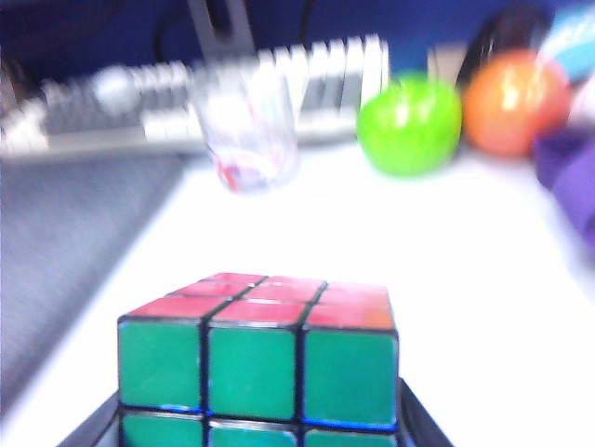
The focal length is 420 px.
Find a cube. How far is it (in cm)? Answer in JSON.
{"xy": [253, 334], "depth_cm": 8.3}
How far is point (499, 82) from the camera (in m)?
0.31
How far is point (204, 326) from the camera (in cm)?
8.4
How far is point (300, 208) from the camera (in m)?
0.34
